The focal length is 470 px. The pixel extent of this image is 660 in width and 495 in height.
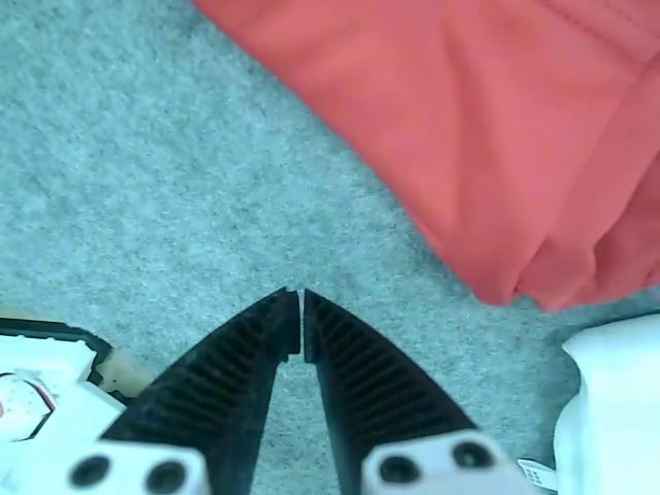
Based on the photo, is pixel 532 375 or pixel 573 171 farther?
pixel 532 375

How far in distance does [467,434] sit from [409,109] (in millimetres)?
95

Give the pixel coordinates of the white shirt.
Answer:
(619, 414)

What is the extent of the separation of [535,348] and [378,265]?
72 millimetres

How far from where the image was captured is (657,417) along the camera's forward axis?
16.0 centimetres

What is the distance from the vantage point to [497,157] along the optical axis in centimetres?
14.1

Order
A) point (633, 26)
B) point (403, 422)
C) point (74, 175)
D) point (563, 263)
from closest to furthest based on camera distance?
1. point (403, 422)
2. point (633, 26)
3. point (563, 263)
4. point (74, 175)

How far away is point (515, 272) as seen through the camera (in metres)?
0.150

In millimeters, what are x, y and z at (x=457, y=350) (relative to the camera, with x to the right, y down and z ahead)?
(54, 44, 192)

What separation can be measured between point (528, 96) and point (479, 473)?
0.349ft

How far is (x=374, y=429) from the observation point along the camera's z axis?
0.087m

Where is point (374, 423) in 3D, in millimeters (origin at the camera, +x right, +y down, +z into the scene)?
(9, 34, 87)

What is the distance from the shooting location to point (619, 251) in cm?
15.3

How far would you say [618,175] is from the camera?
0.464ft

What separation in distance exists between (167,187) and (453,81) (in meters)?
0.104

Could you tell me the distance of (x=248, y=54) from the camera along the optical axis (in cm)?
14.0

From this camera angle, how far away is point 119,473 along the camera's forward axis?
0.072 meters

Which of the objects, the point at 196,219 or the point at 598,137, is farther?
the point at 196,219
